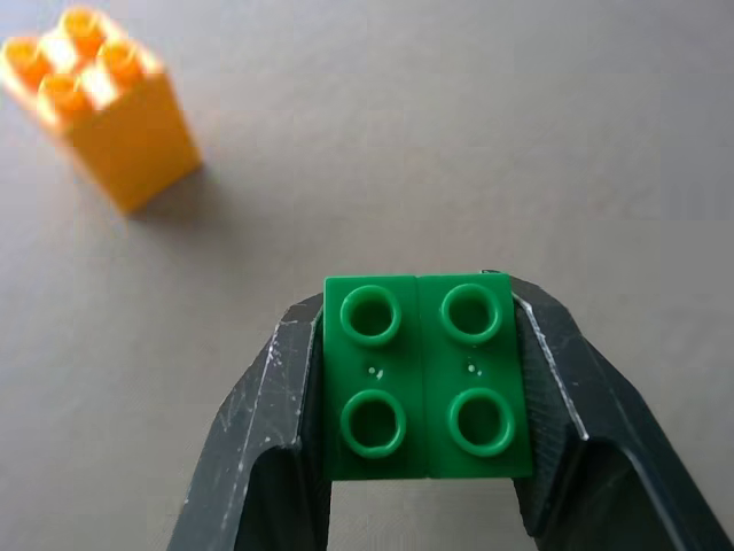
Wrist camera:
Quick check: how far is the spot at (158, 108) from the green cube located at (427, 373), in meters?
0.11 m
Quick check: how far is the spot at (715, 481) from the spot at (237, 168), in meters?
0.16 m
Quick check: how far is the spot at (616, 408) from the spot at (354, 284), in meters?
0.04 m
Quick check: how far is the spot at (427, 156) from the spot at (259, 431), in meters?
0.12 m
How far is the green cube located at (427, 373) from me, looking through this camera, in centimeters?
8 cm
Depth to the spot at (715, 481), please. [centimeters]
11 cm
